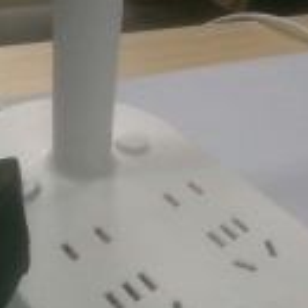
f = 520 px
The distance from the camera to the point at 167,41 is 425 mm.
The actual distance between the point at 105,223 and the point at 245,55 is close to 278 mm.
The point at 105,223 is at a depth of 181 mm.
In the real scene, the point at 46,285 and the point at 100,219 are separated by 33 mm, point to point.
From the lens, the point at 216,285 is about 164 mm away.
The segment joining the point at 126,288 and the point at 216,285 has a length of 29 mm.
